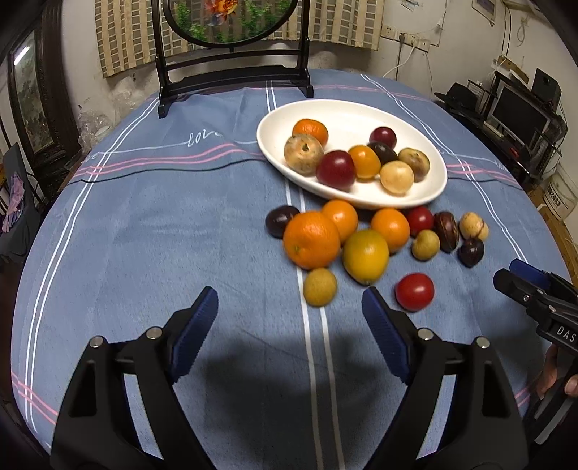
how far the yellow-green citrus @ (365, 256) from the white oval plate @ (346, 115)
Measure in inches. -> 11.0 inches
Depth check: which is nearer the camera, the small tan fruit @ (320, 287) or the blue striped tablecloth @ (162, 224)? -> the small tan fruit
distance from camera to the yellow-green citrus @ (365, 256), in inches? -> 6.0 inches
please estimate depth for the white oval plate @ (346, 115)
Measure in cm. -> 33.2 centimeters
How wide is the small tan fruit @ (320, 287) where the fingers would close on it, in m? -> 0.025 meters
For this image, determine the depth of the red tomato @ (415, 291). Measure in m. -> 0.141 meters
